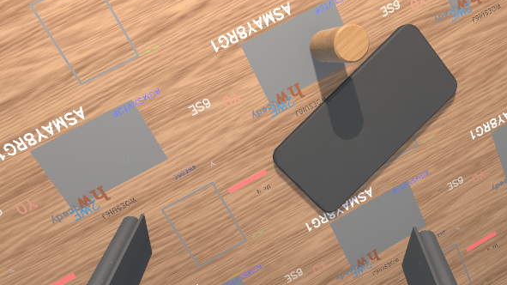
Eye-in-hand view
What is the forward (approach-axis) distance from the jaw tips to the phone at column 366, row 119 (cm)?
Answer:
~16.9 centimeters
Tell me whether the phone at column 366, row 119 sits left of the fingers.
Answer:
no
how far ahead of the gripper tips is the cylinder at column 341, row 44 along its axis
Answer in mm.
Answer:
~133 millimeters
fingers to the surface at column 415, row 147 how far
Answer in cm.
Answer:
~22.6 centimeters
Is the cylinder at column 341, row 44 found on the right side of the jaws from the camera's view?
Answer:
yes
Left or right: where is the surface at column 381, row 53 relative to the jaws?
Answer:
right
